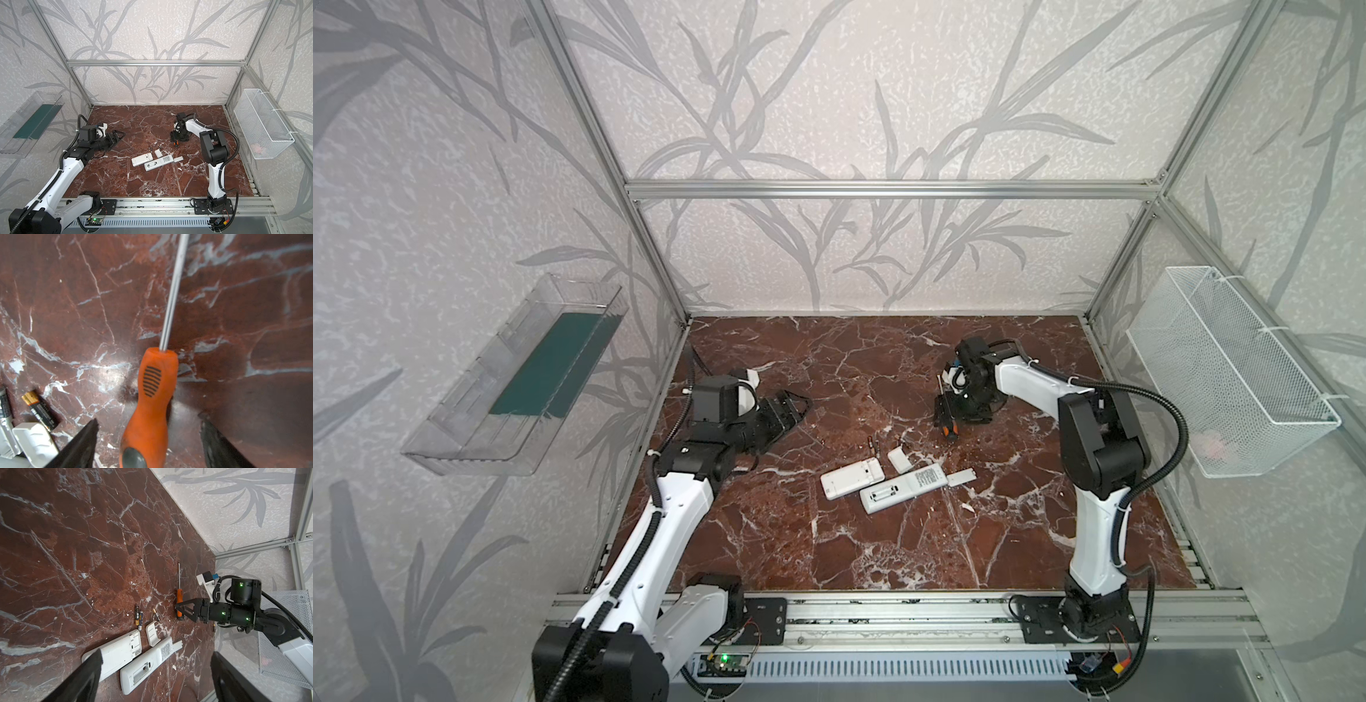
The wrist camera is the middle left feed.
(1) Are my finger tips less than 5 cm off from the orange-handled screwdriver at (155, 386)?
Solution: Yes.
